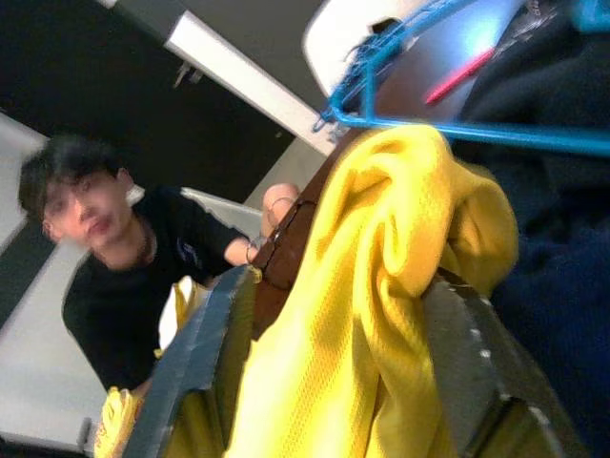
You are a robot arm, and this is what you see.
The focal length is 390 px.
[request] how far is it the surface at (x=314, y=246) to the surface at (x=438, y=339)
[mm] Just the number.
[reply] 51
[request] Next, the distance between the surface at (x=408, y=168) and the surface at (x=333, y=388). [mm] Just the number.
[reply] 69
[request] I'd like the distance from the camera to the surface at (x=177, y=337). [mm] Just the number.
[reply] 79
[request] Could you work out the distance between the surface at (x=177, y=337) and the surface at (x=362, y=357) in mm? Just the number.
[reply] 53
